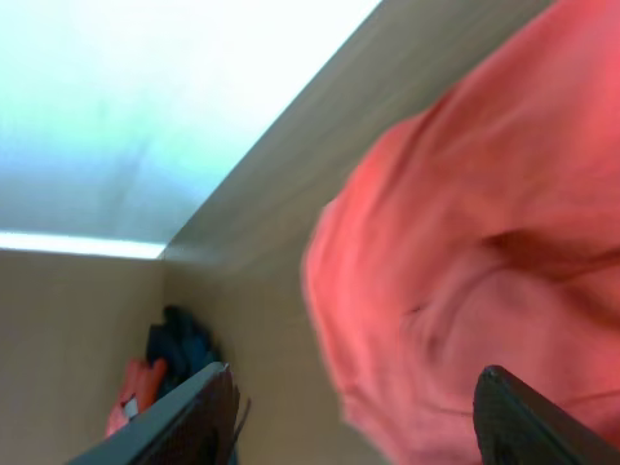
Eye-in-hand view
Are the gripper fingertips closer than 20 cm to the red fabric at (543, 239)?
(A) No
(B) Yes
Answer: B
